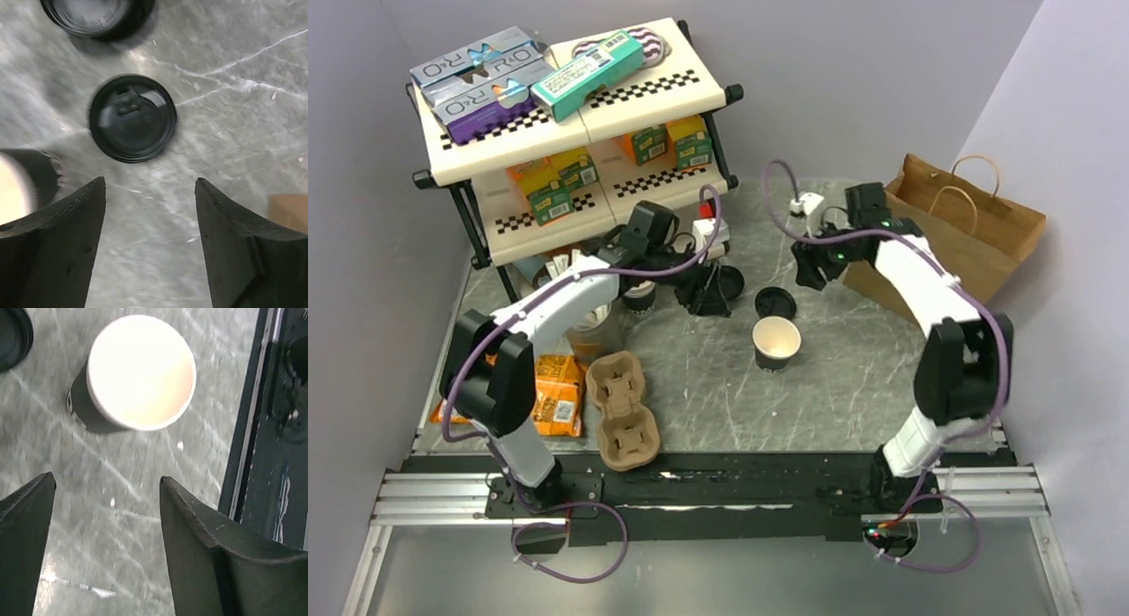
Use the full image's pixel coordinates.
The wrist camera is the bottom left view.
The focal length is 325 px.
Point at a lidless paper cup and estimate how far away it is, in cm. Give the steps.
Location: (141, 372)
Endpoints: (87, 357), (186, 406)
Size in the image = √((186 - 87)² + (406 - 357)²) = 110 px
Actual size ≈ 8.3 cm
Distance = focal length · actual size / size in the image = 325 · 8.3 / 110 = 24.5 cm
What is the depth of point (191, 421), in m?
0.387
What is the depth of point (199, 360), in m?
0.405
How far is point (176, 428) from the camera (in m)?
0.377
